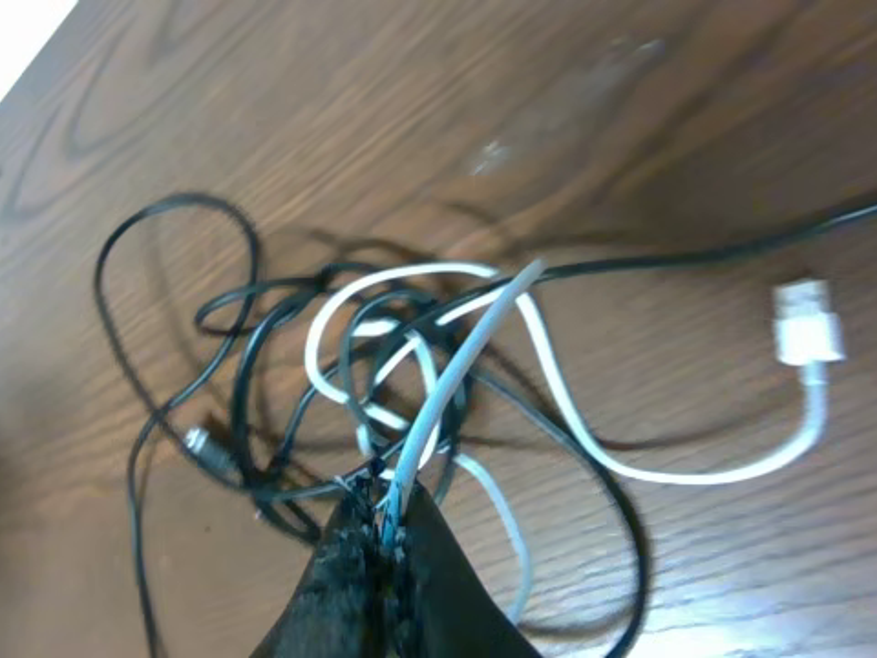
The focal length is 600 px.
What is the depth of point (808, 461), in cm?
18.5
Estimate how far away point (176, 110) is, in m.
0.364
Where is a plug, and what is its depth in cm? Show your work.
Pixel: (808, 339)
Edges: (801, 280), (811, 361)
Apparent size = √((811 - 801)² + (361 - 280)²) = 82 px
Physical size ≈ 2.7 cm
Depth = focal length · physical size / apparent size = 600 · 2.7 / 82 = 19.8 cm
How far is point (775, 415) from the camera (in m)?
0.190
